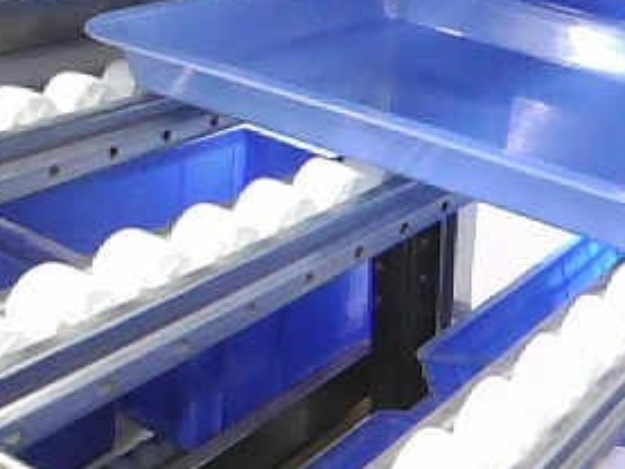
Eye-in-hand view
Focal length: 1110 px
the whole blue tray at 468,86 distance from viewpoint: 60.8cm
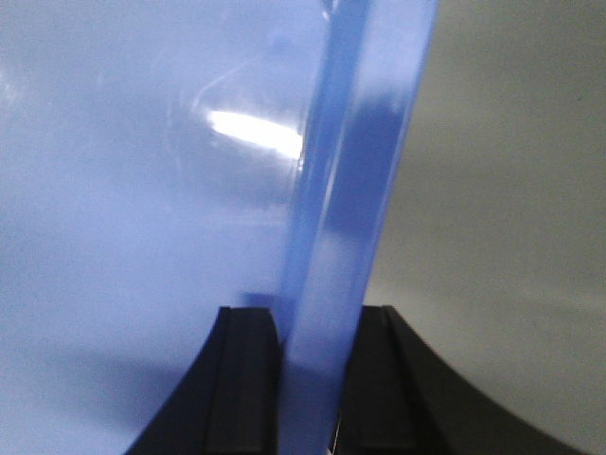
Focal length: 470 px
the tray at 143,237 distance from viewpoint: 14.2cm
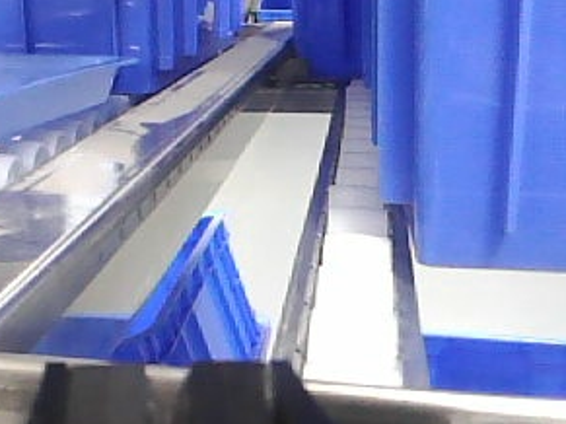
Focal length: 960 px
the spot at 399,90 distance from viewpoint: 30.4cm
